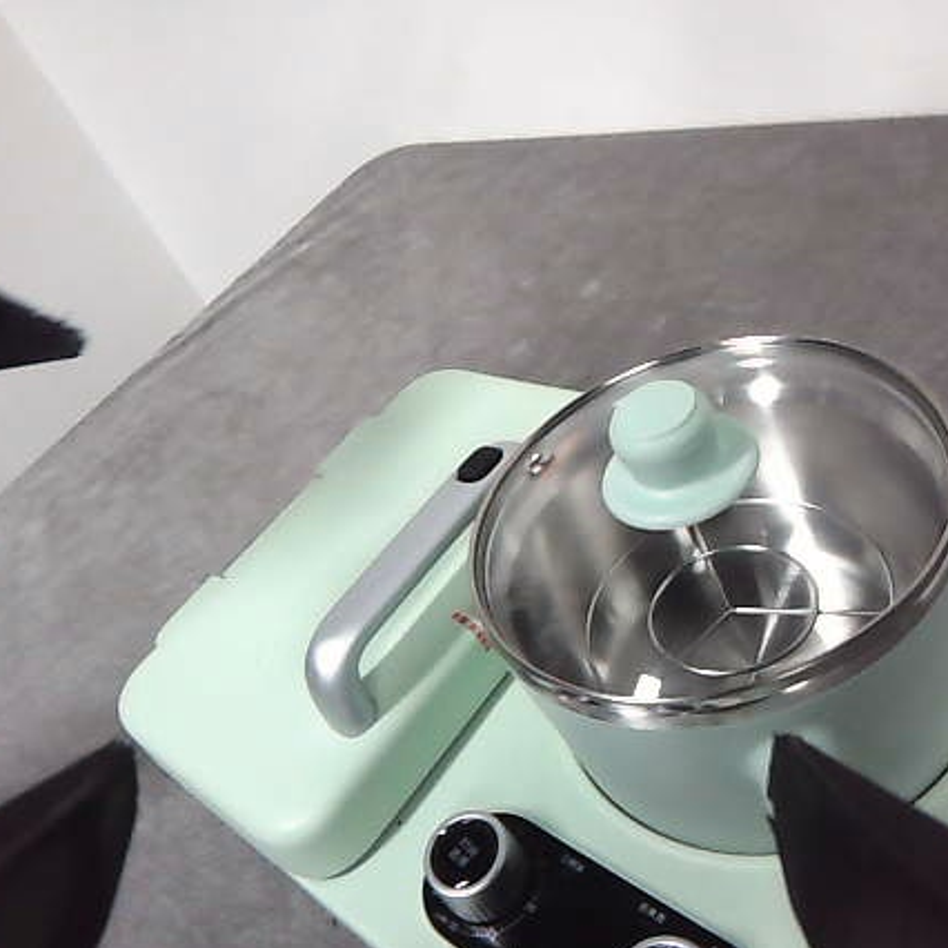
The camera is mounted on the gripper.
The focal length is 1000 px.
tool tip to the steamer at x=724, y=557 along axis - 20.7 centimeters
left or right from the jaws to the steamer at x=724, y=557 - right
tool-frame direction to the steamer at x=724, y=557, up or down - down
